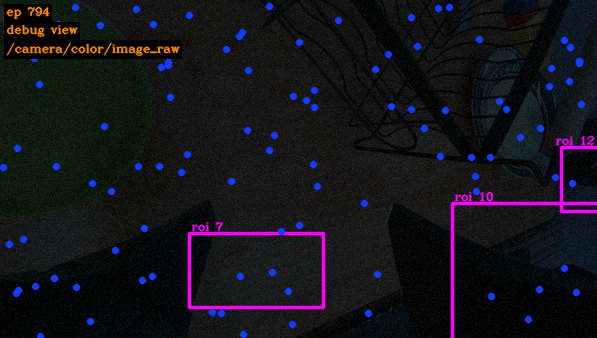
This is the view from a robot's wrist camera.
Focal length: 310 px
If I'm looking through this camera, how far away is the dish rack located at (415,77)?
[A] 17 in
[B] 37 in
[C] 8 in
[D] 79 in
C
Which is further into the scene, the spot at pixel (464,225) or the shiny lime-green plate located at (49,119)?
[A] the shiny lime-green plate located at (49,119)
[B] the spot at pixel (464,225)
B
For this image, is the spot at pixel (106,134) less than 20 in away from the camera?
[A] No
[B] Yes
B
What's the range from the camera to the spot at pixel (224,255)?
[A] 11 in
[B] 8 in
A
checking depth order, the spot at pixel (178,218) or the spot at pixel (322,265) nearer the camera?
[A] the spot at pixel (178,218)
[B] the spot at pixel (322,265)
A
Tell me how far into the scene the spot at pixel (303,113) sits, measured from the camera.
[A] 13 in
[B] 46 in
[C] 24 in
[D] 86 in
A
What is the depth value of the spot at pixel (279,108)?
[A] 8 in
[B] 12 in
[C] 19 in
B
